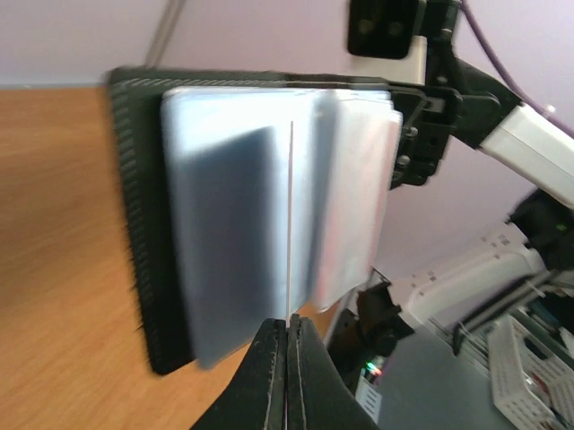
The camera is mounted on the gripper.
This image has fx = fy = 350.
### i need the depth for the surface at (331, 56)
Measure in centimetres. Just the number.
74.0

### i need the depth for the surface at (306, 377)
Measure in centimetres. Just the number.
6.3

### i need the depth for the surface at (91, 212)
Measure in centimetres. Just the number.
51.9

